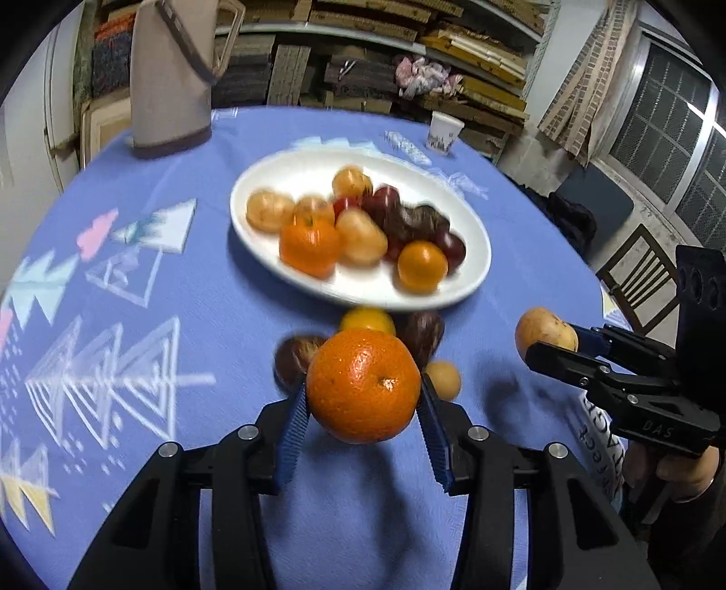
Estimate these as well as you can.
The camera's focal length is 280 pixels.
Moving the orange located at column 364, row 377 so it sits at the white plate located at column 296, row 173: farther from the camera, or closer to the camera? Farther
Is the orange located at column 364, row 377 down or up from the white plate located at column 296, row 173, going by the image? Down
Quick check: is the orange located at column 364, row 377 more than 0.09 metres wide? No
